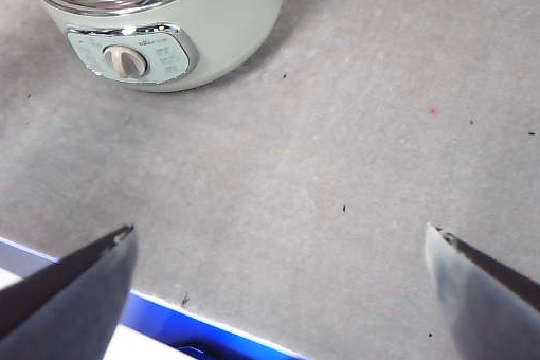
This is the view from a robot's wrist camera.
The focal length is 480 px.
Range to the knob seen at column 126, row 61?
436 mm
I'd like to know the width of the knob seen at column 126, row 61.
37 mm
